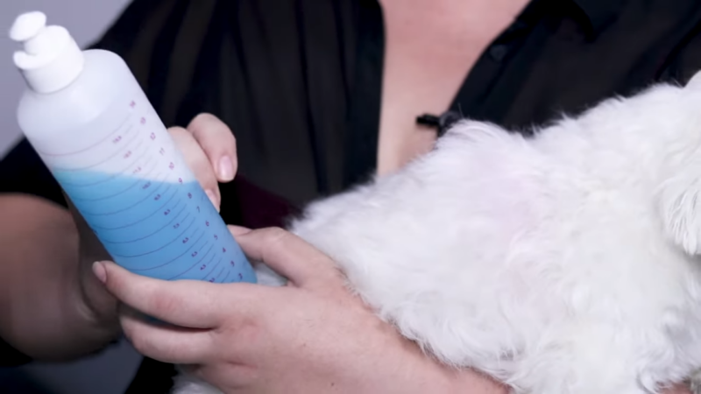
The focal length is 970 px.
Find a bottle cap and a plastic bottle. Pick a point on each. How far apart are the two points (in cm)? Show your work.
Bottle cap: pixel (46, 53), depth ≈ 53.9 cm
Plastic bottle: pixel (118, 159), depth ≈ 57.0 cm
Difference in the image plane ≈ 6.7 cm
Depth difference = 57.0 - 53.9 = 3.1 cm
Total distance = sqrt(difference in the image plane^2 + depth difference^2) = sqrt(6.7^2 + 3.1^2) = 7.4 cm
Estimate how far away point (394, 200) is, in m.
0.721
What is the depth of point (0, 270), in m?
0.855
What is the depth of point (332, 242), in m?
0.716
